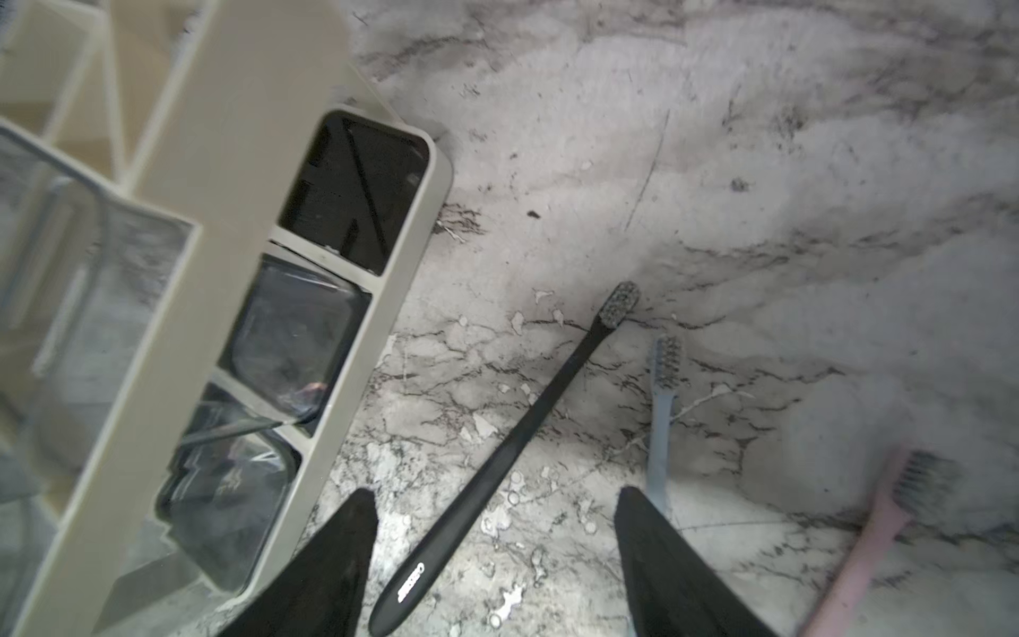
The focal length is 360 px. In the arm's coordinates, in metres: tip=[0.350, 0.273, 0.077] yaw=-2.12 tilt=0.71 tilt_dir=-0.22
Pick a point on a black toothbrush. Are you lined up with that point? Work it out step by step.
Black toothbrush: pixel (513, 441)
Where the gripper would land if it went straight down: (538, 462)
Offset right in the picture: about -0.011 m
Offset up in the picture: about 0.008 m
Picture right, in the arm's axes = (cos(yaw), sin(yaw)) = (cos(-2.12), sin(-2.12)) = (-0.522, -0.853)
Picture up, in the arm's axes = (-sin(yaw), cos(yaw)) = (0.853, -0.522)
Move = offset right * picture right + offset up * picture up = -0.011 * (-0.522, -0.853) + 0.008 * (0.853, -0.522) = (0.013, 0.005) m
New position = tip + move = (0.350, 0.273) + (0.013, 0.005) = (0.363, 0.278) m
Distance to move = sqrt(0.013^2 + 0.005^2) = 0.014 m
Lined up (within 0.02 m)? 0.014 < 0.02, so yes
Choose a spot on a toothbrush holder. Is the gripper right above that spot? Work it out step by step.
Toothbrush holder: pixel (248, 110)
Where the gripper would land if it went straight down: (538, 462)
Offset right in the picture: about -0.060 m
Offset up in the picture: about 0.098 m
Picture right, in the arm's axes = (cos(yaw), sin(yaw)) = (cos(-2.12), sin(-2.12)) = (-0.522, -0.853)
Picture up, in the arm's axes = (-sin(yaw), cos(yaw)) = (0.853, -0.522)
Move = offset right * picture right + offset up * picture up = -0.060 * (-0.522, -0.853) + 0.098 * (0.853, -0.522) = (0.115, 0.000) m
New position = tip + move = (0.350, 0.273) + (0.115, 0.000) = (0.465, 0.273) m
Distance to move = sqrt(0.115^2 + 0.000^2) = 0.115 m
Lined up (within 0.02 m)? 0.115 >= 0.02, so no
